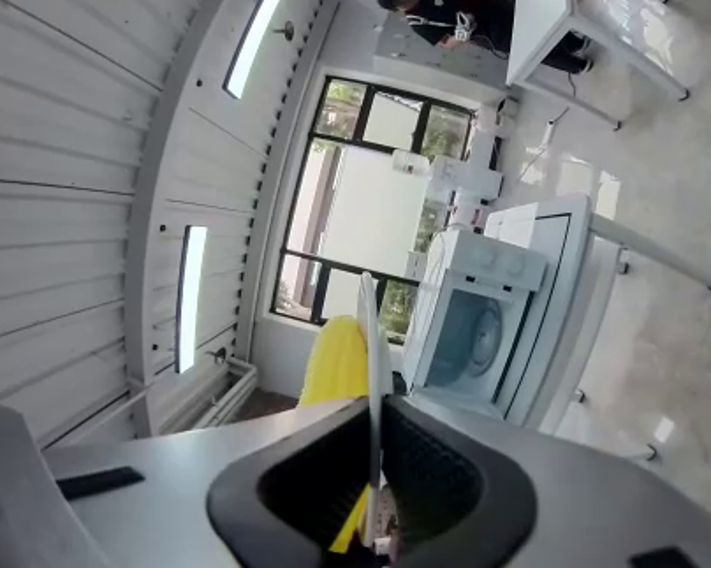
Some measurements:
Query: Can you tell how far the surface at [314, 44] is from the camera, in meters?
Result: Estimated at 2.866 meters.
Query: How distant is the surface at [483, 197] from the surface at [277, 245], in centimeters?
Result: They're about 274.6 centimeters apart.
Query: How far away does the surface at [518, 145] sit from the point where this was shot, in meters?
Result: That's 2.411 meters.
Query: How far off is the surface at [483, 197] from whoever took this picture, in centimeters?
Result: Approximately 283.9 centimeters.
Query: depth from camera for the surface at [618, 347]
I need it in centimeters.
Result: Estimated at 92.9 centimeters.
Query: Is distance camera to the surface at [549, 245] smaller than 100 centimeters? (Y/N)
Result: Y.
